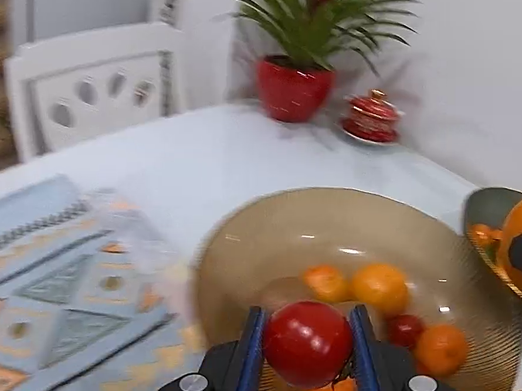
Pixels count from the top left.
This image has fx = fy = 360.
Input: will need to grip the red plant pot, how wide is it
Answer in cm.
Output: 12.9 centimeters
Input: Find the distance between the red plant pot and the camera. Answer in cm.
Output: 62.2 centimeters
Input: Of the red tomato at column 307, row 337 and the amber bowl at column 291, row 231, which one is farther from the camera?
Output: the amber bowl
Input: Could you tell me the width of the red tomato at column 307, row 337 in cm?
Output: 2.7 centimeters
